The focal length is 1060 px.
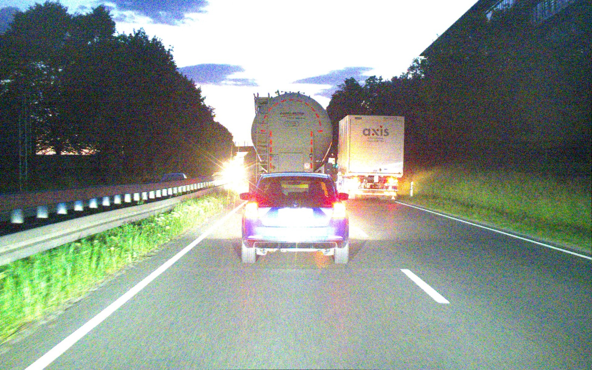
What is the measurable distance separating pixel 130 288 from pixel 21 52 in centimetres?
6606

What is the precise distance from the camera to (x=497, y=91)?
76.1m

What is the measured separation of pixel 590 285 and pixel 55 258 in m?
6.94

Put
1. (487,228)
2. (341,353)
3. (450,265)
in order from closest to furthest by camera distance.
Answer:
(341,353) < (450,265) < (487,228)

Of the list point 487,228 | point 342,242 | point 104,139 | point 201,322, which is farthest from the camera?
point 104,139

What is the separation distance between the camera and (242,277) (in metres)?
14.7

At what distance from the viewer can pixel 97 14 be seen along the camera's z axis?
7976 centimetres

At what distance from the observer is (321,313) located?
1102cm

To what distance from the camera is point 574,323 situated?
10.5m

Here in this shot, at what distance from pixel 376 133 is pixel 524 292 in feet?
111

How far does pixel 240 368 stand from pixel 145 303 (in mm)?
3921

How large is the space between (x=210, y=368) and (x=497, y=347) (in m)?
2.60

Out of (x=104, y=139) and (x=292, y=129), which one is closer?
(x=292, y=129)

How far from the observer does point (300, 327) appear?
10067 mm

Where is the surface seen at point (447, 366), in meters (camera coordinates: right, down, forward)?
(1.18, 1.42, 8.12)

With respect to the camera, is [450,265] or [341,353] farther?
[450,265]

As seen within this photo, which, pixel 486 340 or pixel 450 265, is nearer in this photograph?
pixel 486 340

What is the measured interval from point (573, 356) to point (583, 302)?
379 cm

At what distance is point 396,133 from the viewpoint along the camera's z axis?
46910 millimetres

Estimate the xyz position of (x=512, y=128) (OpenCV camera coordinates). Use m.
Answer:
(15.42, -3.69, 74.54)

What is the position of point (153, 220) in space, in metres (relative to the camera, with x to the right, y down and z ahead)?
(-2.99, 0.82, 22.40)

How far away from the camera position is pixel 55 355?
8.39m

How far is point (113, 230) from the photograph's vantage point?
17451mm
